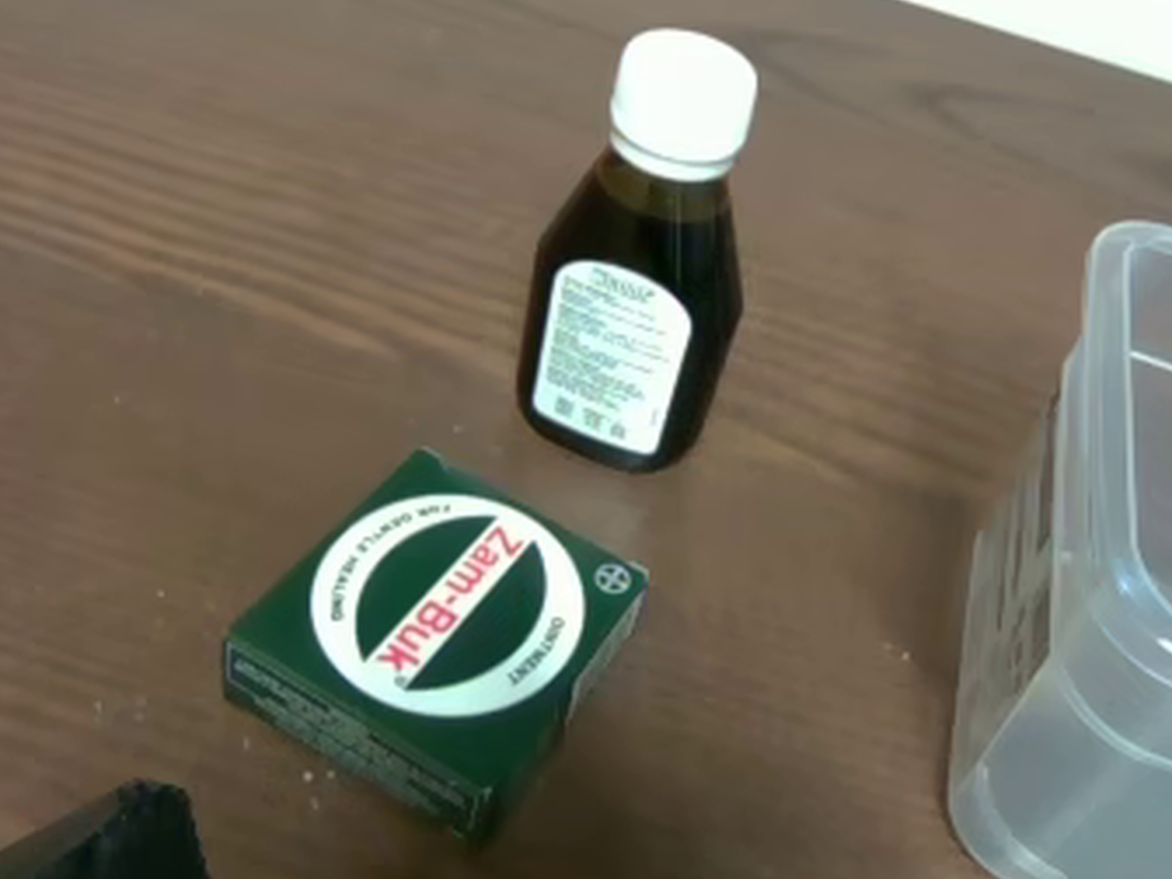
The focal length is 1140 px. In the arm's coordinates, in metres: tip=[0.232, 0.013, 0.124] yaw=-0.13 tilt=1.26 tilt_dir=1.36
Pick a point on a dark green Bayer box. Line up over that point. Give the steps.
Dark green Bayer box: pixel (420, 654)
Going straight down, the gripper lands: below the image
Offset right in the image ≈ -0.033 m
Offset up in the image ≈ 0.088 m
Image right, in the arm's axes = (cos(yaw), sin(yaw)) = (cos(-0.13), sin(-0.13)) = (0.992, -0.130)
Image up, in the arm's axes = (-sin(yaw), cos(yaw)) = (0.130, 0.992)
Move = offset right · image right + offset up · image up = -0.033 · (0.992, -0.130) + 0.088 · (0.130, 0.992) = (-0.021, 0.092) m
Target = tip + move = (0.232, 0.013) + (-0.021, 0.092) = (0.211, 0.105) m
Distance to move = √((-0.021)² + 0.092²) = 0.094 m
Already lined up (within 0.02 m)? 0.094 ≥ 0.02, so no
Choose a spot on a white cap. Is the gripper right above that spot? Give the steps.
White cap: pixel (685, 88)
Going straight down, the gripper lands: below the image
Offset right in the image ≈ 0.000 m
Offset up in the image ≈ 0.179 m
Image right, in the arm's axes = (cos(yaw), sin(yaw)) = (cos(-0.13), sin(-0.13)) = (0.992, -0.130)
Image up, in the arm's axes = (-sin(yaw), cos(yaw)) = (0.130, 0.992)
Move = offset right · image right + offset up · image up = 0.000 · (0.992, -0.130) + 0.179 · (0.130, 0.992) = (0.023, 0.178) m
Target = tip + move = (0.232, 0.013) + (0.023, 0.178) = (0.255, 0.191) m
Distance to move = √(0.023² + 0.178²) = 0.179 m
Lined up (within 0.02 m)? 0.179 ≥ 0.02, so no
